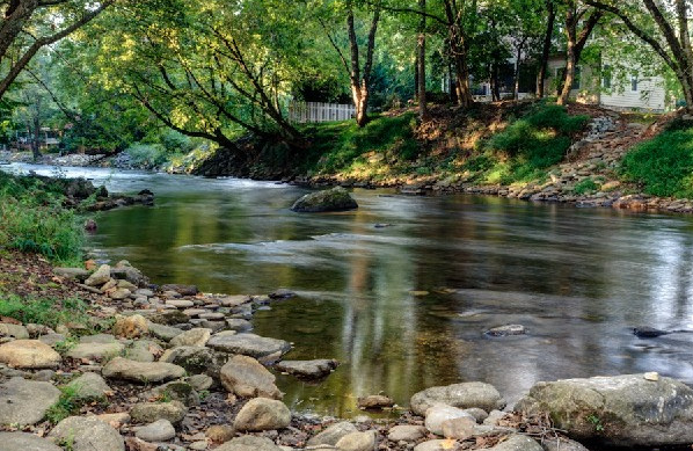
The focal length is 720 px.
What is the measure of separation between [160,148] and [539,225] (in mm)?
34900

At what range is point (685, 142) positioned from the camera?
23400 mm

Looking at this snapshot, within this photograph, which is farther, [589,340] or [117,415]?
[589,340]

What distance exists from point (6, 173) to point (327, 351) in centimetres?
1363

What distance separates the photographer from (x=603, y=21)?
95.8ft

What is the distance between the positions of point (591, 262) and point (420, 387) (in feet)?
23.6

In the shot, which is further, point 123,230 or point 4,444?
point 123,230

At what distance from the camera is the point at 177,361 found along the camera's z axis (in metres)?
6.04

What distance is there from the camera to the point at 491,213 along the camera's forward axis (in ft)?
64.4

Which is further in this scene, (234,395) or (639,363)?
(639,363)

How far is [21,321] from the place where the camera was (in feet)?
20.3

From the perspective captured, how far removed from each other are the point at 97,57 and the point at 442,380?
84.9 feet

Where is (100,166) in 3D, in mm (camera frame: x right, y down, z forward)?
(-17547, -4214, 51254)

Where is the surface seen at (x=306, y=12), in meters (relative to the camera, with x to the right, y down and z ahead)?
(-1.64, -8.75, 29.54)

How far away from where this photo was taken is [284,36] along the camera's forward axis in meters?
29.4

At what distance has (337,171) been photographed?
3299 centimetres

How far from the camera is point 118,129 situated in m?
28.0

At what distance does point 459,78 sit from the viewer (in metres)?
31.3

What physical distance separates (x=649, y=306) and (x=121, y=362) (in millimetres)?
6499

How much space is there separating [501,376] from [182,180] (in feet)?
102

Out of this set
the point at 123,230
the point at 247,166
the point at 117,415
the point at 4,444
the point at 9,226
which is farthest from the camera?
the point at 247,166

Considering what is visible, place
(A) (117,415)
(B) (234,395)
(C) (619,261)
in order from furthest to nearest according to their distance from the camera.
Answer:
(C) (619,261)
(B) (234,395)
(A) (117,415)

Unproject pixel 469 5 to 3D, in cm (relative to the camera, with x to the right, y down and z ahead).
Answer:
(523, -934, 3066)
